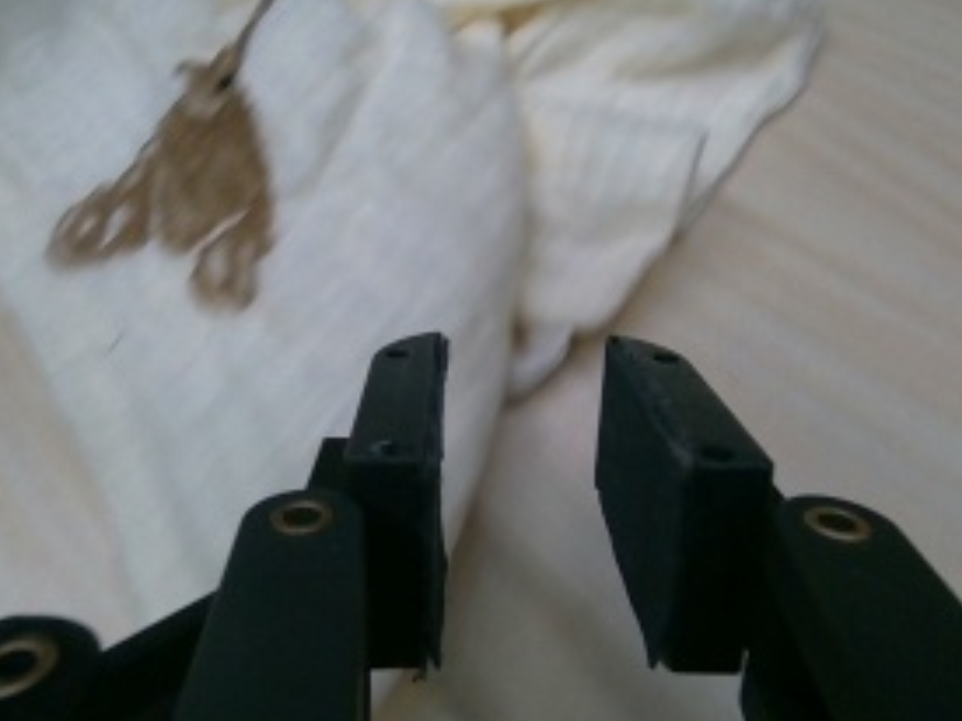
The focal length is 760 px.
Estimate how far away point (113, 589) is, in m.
0.139
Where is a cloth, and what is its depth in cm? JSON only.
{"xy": [512, 106], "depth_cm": 17.4}
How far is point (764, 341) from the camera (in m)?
0.156
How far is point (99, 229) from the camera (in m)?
0.183
